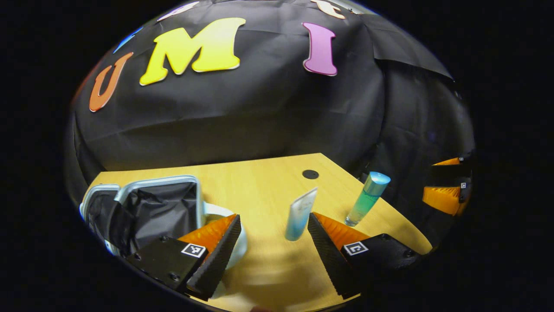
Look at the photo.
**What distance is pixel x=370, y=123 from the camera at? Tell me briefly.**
Somewhere near 52.8 cm.

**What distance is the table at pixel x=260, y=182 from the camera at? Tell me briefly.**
Somewhere near 35.4 cm.

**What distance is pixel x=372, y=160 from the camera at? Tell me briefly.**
Somewhere near 58.3 cm.

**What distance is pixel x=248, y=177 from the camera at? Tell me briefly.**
Somewhere near 37.0 cm.

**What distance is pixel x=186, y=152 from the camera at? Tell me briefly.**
Somewhere near 37.2 cm.

